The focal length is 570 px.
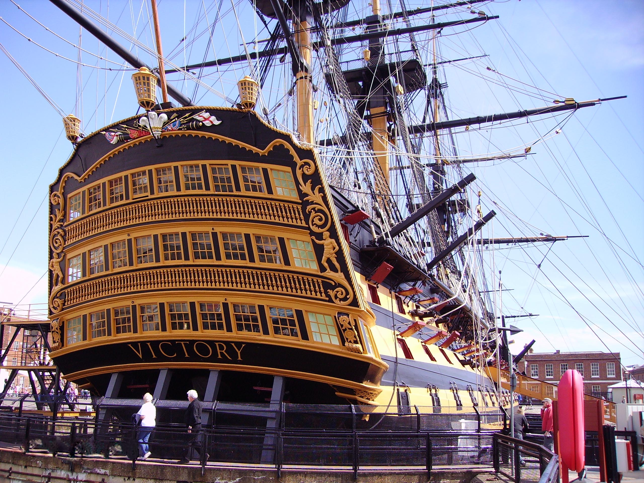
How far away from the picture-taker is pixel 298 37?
23734 millimetres

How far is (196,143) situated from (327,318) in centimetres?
516

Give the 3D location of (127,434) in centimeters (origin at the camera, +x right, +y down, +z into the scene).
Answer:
(-346, 344, 1024)

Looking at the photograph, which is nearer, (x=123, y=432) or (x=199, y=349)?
(x=123, y=432)

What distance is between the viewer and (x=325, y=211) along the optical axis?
13.2m

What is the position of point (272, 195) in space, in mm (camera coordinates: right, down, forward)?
(-1163, -1068, 13445)

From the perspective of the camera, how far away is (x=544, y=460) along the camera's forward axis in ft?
21.9

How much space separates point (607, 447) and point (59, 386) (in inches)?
893

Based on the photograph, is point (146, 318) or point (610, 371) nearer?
point (146, 318)

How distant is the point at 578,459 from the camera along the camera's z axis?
24.2 ft

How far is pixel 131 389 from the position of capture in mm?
15477

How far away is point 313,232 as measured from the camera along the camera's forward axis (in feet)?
43.8

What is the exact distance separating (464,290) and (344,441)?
21.6m

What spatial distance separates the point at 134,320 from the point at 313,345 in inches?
179

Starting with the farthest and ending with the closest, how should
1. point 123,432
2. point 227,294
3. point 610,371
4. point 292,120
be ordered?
point 610,371 → point 292,120 → point 227,294 → point 123,432

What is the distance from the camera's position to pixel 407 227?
58.8ft

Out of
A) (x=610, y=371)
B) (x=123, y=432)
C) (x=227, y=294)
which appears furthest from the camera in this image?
(x=610, y=371)

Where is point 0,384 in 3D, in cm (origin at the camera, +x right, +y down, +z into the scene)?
(-2152, 957, 3850)

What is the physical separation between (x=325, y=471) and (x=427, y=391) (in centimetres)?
875

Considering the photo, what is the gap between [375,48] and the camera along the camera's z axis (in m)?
35.0

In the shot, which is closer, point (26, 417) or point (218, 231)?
point (26, 417)

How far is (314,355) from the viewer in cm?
1307

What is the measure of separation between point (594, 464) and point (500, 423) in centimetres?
587
